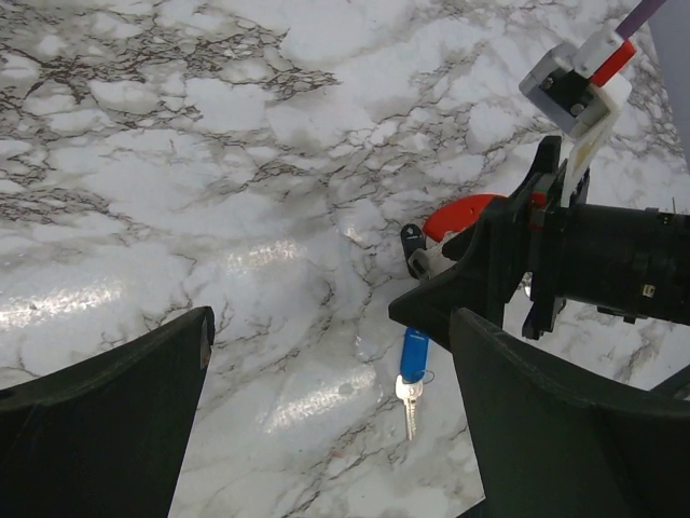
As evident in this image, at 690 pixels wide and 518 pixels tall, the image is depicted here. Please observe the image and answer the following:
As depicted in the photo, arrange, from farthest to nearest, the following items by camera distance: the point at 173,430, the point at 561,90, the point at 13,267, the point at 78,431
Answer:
the point at 13,267
the point at 561,90
the point at 173,430
the point at 78,431

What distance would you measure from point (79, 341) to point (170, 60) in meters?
0.197

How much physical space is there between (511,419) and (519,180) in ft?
1.289

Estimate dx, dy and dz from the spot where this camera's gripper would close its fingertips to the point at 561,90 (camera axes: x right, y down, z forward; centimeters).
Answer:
(10.7, -10.1, 4.9)

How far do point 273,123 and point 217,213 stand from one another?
8.5 centimetres

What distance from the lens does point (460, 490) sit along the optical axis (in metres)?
0.353

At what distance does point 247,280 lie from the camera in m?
0.297

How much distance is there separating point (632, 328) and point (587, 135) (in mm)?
393

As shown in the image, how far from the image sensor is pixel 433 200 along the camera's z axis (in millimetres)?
384

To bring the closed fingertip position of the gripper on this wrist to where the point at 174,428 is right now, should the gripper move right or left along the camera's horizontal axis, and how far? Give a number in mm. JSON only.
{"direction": "left", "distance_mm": 42}

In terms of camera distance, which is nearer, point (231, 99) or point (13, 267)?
point (13, 267)

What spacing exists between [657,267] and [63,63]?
1.177 ft

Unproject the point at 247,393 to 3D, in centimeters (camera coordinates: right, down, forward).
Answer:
(-6.8, 8.8, 28.6)

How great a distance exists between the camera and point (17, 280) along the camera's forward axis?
0.237 metres

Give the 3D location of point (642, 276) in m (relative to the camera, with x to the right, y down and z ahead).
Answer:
(0.146, 0.006, 0.207)

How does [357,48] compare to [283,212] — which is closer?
[283,212]

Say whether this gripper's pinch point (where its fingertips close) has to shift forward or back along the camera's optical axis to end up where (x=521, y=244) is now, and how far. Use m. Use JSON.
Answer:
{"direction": "forward", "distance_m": 0.062}

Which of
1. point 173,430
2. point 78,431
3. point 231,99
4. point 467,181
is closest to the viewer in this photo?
point 78,431

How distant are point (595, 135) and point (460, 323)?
0.434 ft

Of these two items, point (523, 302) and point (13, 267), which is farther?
point (523, 302)

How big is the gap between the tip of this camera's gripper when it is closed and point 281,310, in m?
0.162

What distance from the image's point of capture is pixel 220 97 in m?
0.306

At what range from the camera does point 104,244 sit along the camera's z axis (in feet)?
0.851

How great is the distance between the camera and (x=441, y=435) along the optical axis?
1.155 feet

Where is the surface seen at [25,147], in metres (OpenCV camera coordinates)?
(-0.191, -0.069, 0.247)

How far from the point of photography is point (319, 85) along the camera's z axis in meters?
0.346

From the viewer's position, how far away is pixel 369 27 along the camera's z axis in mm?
379
